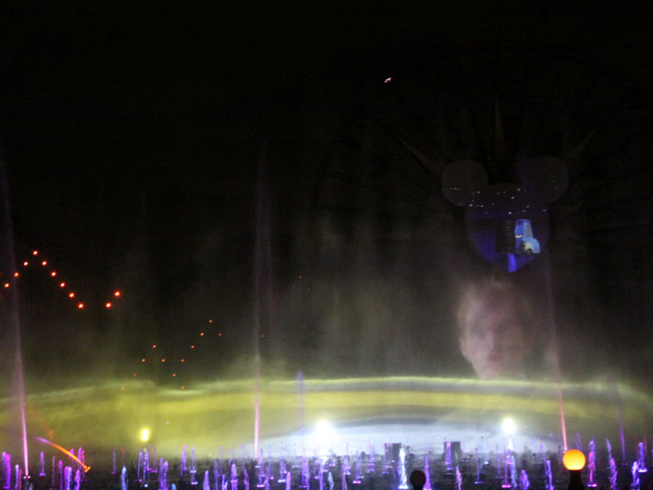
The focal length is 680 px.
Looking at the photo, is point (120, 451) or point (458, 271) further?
point (120, 451)

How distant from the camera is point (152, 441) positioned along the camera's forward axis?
133 ft

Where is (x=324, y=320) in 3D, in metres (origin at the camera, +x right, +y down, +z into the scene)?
(-0.12, 3.59, 32.30)

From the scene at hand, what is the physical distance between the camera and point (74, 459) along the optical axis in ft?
116

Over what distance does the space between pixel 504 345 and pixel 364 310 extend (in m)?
6.39

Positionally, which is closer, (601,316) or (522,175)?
(522,175)

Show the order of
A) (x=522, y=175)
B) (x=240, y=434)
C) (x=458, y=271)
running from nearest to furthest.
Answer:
(x=522, y=175) → (x=458, y=271) → (x=240, y=434)

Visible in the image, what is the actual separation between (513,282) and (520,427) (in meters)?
7.39

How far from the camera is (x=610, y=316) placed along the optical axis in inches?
1193

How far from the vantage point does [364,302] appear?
1238 inches

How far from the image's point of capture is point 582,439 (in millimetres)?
30877

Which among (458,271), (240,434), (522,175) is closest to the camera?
(522,175)

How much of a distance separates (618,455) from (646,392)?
10.4ft

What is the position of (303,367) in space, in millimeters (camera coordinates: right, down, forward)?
(-1142, 6137, 33947)

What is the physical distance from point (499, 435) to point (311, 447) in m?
8.98

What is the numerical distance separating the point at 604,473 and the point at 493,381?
6.42m

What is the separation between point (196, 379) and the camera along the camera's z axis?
3985 centimetres

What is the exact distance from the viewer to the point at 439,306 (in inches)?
1170

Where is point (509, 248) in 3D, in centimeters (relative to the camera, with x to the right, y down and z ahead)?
(366, 8, 1370)

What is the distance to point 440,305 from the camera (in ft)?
97.2

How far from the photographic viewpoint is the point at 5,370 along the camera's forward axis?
34.6m

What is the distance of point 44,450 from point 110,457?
3492mm

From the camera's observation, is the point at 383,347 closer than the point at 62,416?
Yes
